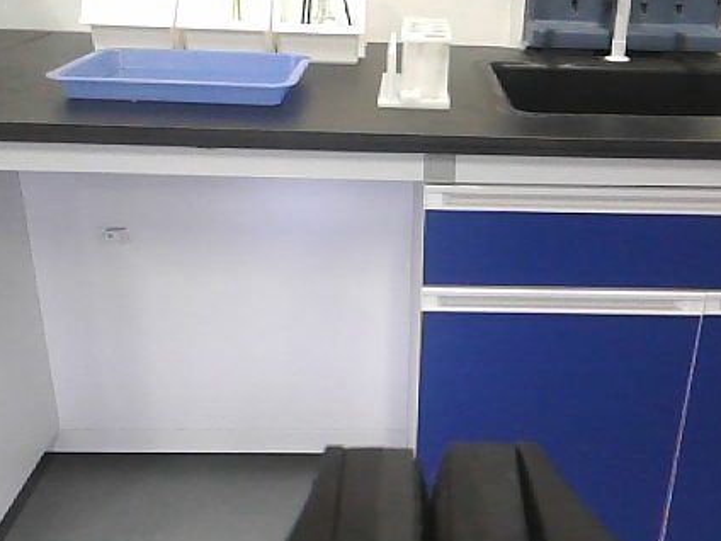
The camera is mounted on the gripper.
The point at 104,407 or the point at 487,245, farther from camera?
the point at 104,407
How far from the camera would you say the point at 70,313 is? (in cm) No need to be exact.
157 centimetres
In terms of depth, which comes first from the camera: the point at 677,228 or the point at 371,208?
the point at 677,228
Can you tell how far the point at 633,267 is from the camera? (in cm) No need to be exact.
111 centimetres
The point at 441,223 is how far from the camera? (in cm) No need to be exact.
110 centimetres
